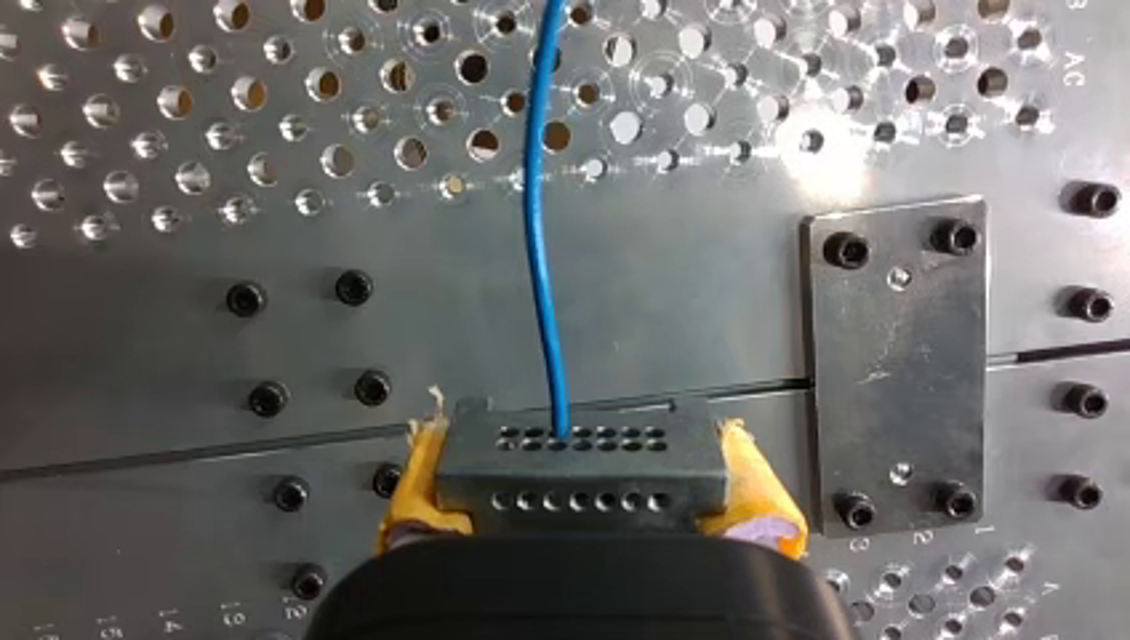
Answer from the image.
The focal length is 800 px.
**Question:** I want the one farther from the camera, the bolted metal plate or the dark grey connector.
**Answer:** bolted metal plate

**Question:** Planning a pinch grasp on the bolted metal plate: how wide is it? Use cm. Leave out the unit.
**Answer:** 5.1

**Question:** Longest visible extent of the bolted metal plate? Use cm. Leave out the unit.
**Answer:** 10.0

